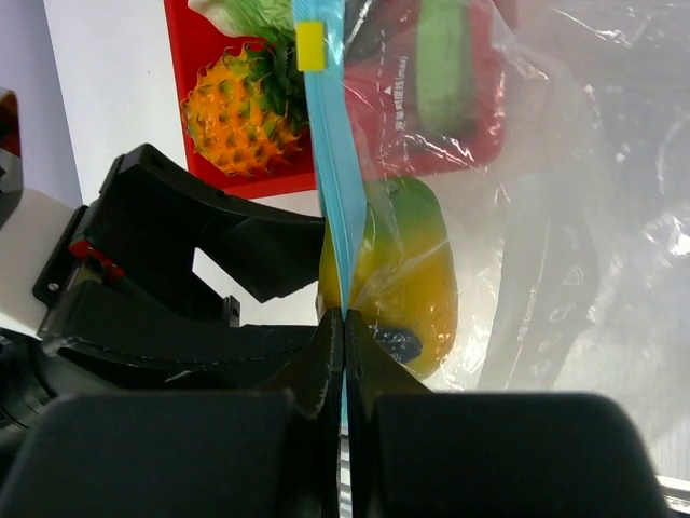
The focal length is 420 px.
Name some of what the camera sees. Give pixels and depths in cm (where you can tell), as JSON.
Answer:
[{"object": "spiky orange toy fruit", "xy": [239, 108], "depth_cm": 33.2}, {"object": "zipper strip", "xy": [329, 162], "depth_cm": 13.6}, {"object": "mango", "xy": [415, 281]}]

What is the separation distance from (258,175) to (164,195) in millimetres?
197

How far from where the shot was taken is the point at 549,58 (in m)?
0.283

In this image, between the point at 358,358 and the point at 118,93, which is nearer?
the point at 358,358

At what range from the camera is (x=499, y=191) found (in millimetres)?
307

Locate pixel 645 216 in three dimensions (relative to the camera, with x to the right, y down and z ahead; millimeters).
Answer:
(193, -31, 272)

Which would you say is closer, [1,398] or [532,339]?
[1,398]

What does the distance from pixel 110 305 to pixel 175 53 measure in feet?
1.145

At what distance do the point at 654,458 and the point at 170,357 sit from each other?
0.332 m

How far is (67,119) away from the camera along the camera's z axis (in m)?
0.712

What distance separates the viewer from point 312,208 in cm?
42.7

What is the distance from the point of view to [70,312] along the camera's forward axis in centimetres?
11.7

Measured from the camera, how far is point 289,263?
22.0 cm

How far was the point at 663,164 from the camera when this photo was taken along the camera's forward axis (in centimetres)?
26.3

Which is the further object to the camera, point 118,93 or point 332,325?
point 118,93

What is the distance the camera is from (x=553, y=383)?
0.319 m

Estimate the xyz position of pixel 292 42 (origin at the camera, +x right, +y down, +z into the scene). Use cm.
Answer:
(-4.3, -16.7, 31.8)

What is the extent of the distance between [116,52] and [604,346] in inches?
26.58
